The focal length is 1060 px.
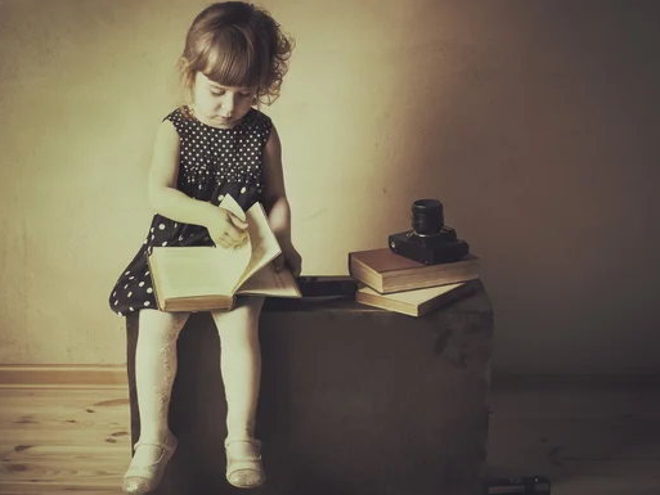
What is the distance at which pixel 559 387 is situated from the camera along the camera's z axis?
8.12 ft

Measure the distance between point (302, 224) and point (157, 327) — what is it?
63cm

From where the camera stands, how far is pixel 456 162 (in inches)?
91.8

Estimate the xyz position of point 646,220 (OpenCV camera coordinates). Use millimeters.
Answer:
(715, -61, 2383)

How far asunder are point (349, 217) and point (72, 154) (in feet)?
2.03

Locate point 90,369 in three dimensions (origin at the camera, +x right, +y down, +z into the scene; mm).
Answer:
(-555, 284, 2466)

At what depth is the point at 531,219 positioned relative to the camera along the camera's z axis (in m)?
2.38

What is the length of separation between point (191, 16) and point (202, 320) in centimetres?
72

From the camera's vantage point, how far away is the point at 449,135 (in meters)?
2.31

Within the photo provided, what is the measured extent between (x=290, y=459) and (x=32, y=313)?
83cm

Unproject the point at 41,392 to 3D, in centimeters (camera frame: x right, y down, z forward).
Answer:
(-66, 33, 243)

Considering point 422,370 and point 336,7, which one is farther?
point 336,7

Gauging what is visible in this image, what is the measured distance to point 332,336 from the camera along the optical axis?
73.5 inches

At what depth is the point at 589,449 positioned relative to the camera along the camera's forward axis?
7.13 feet

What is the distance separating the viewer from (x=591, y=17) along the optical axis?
7.36 feet

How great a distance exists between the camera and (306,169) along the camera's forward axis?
2.33 meters

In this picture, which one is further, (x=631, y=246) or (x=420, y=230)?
(x=631, y=246)

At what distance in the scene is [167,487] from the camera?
1.95 metres

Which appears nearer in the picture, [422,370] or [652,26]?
[422,370]

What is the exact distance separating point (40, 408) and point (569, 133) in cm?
131

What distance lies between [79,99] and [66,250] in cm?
34
